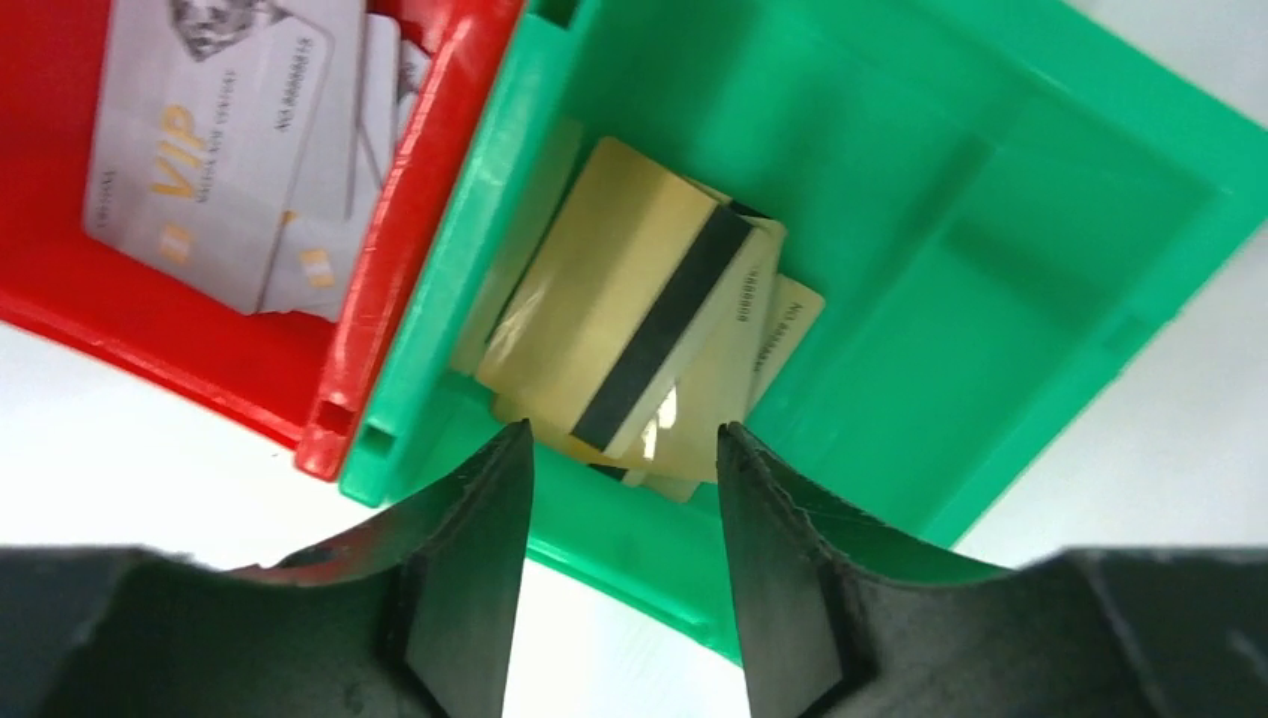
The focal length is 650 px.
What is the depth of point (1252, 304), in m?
0.187
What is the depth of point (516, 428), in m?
0.138
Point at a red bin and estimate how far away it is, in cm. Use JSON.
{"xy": [278, 370], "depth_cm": 18.5}
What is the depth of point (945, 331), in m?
0.158
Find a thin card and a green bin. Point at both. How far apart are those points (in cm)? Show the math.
Thin card: at (213, 74), depth ≈ 16.8 cm
Green bin: at (817, 86), depth ≈ 16.8 cm
Offset in the image plane ≈ 15.9 cm
Depth offset = 16.8 - 16.8 = 0.0 cm
Total distance = √(offset in the image plane² + depth offset²) = √(15.9² + 0.0²) = 15.9 cm
